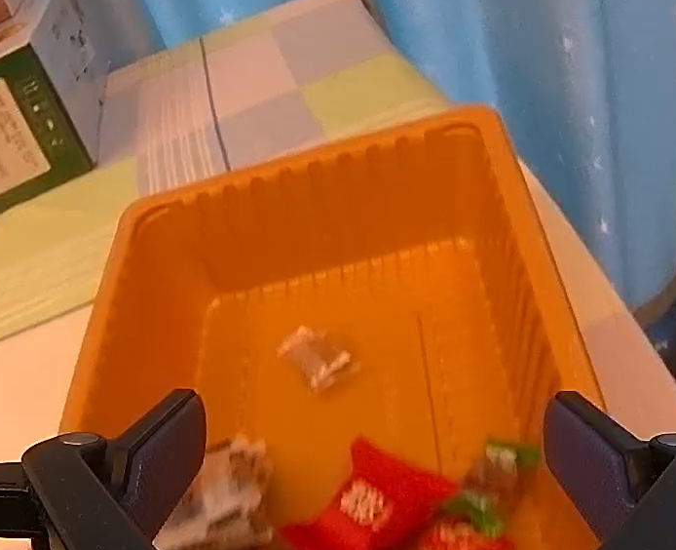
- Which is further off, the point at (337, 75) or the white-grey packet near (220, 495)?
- The point at (337, 75).
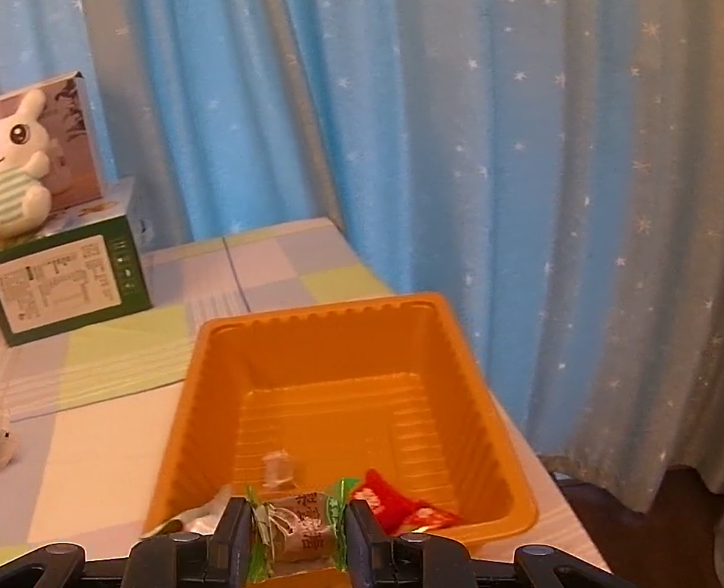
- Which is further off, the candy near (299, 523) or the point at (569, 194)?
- The point at (569, 194).
